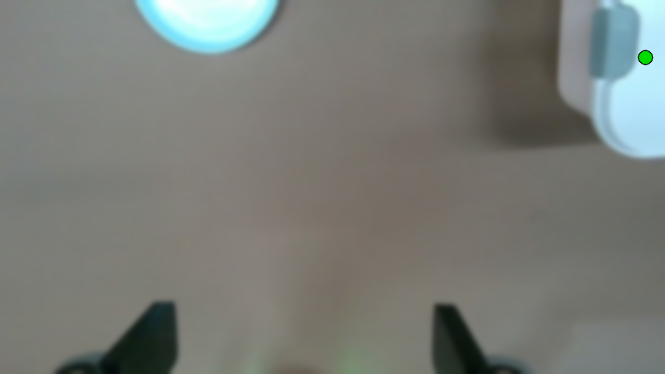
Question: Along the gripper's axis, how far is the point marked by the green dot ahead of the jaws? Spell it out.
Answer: twenty-five centimetres

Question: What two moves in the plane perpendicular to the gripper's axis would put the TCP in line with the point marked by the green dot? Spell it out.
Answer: thirty centimetres right, fourteen centimetres up

